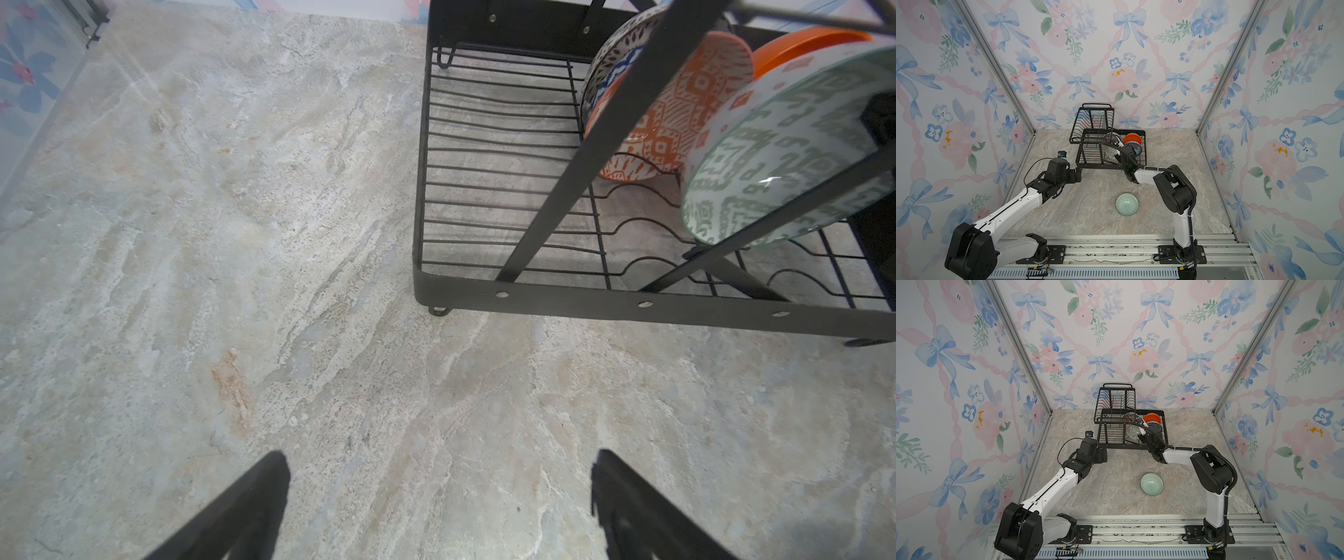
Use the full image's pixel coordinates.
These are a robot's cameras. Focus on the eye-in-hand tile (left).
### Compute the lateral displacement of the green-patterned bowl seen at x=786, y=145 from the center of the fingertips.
Best guess: 20.4 centimetres right.

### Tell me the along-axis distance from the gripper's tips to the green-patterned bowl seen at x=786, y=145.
Approx. 13.8 centimetres.

